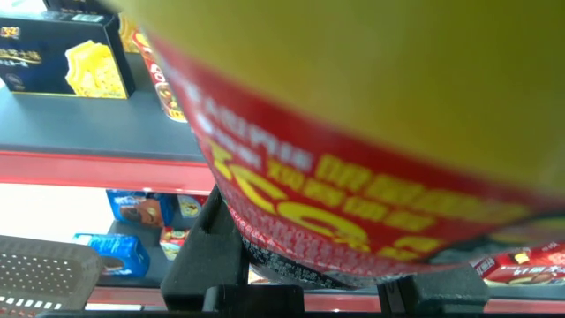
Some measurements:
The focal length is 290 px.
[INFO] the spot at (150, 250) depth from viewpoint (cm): 63.6
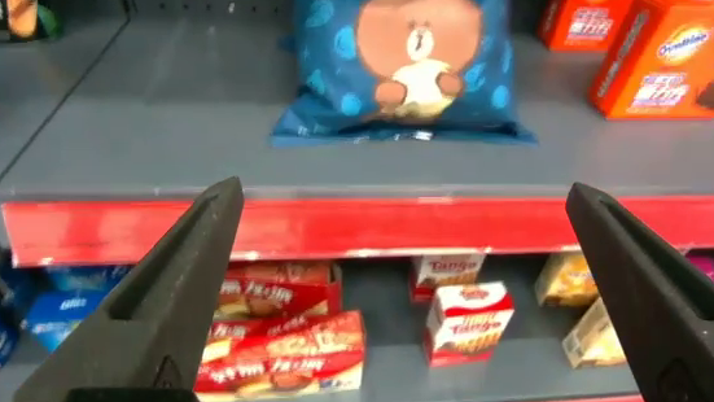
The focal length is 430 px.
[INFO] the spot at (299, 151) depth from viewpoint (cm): 33.1
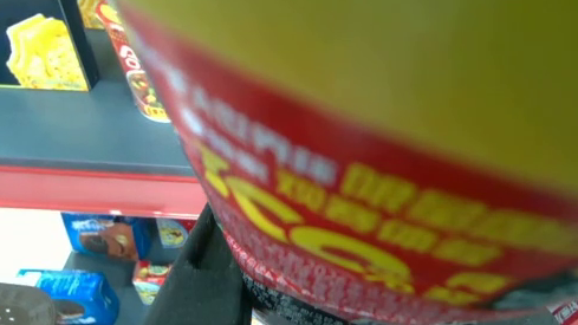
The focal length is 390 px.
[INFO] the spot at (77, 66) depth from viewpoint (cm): 39.1
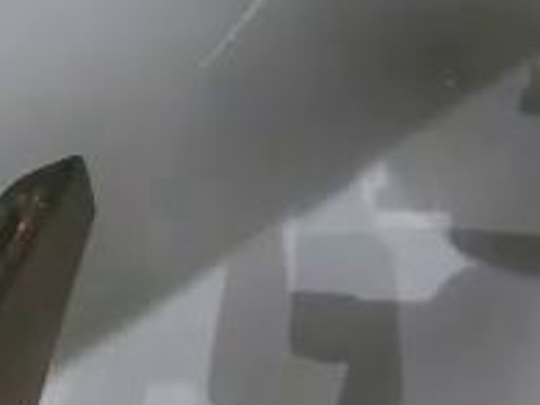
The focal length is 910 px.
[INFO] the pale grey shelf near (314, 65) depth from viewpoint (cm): 23.9
